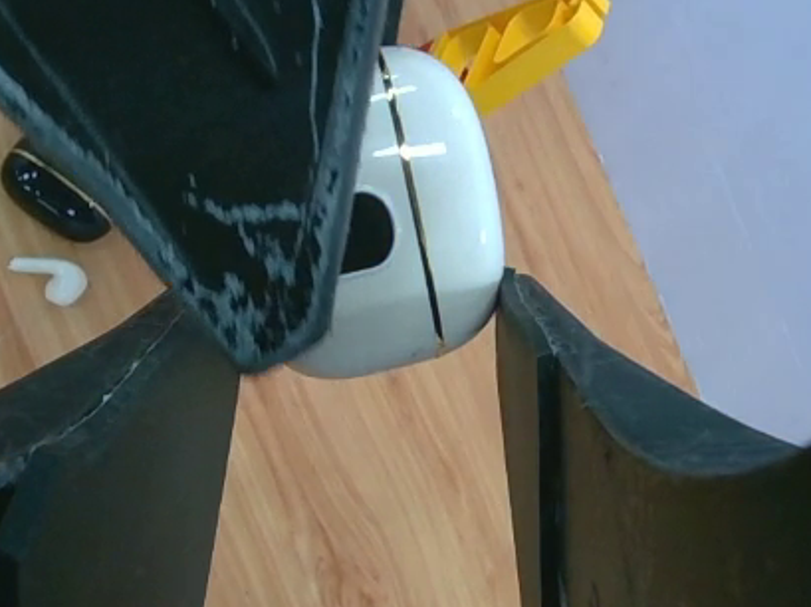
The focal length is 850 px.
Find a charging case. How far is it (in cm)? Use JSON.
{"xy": [425, 231], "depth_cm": 13.4}
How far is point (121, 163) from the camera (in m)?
0.093
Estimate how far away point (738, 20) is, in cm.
54.8
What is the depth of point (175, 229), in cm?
9.6
